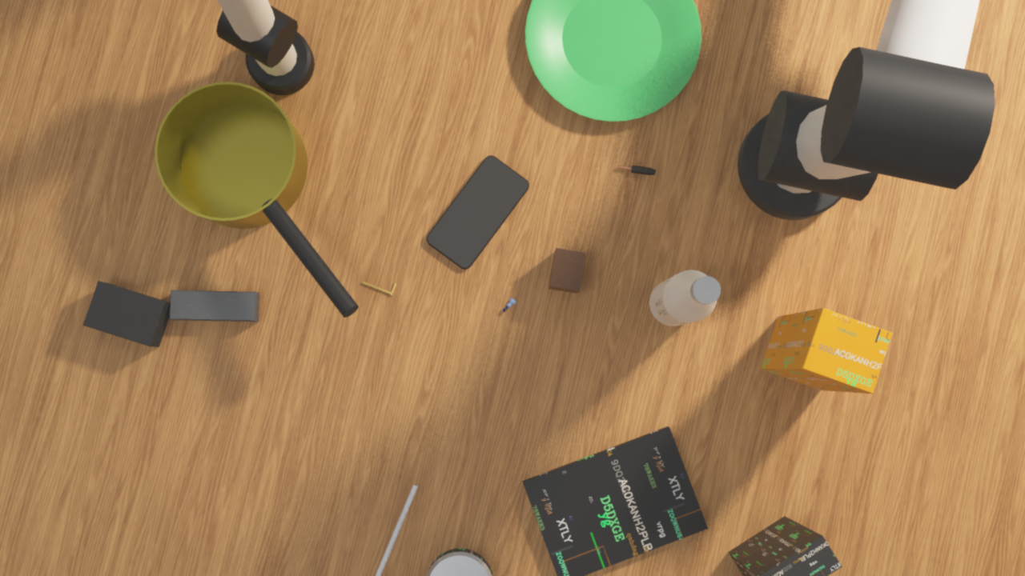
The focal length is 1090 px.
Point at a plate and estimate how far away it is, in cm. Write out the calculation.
Location: (613, 53)
Edges: (530, 60), (697, 60)
Size in the image = 697 - 530 = 167 px
Real size: about 21.5 cm
Distance = focal length * real size / size in the image = 1090 * 21.5 / 167 = 140.3 cm
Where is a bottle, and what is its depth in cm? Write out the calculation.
Location: (685, 298)
Edges: (679, 273), (691, 322)
Size in the image = sqrt((691 - 679)^2 + (322 - 273)^2) = 50 px
Real size: about 5.8 cm
Distance = focal length * real size / size in the image = 1090 * 5.8 / 50 = 126.4 cm
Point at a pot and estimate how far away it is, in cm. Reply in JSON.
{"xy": [240, 168], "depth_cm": 140.1}
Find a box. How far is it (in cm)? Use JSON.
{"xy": [827, 351], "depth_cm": 120.1}
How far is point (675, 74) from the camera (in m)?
1.405
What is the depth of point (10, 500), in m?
1.370
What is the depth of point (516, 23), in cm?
142.3
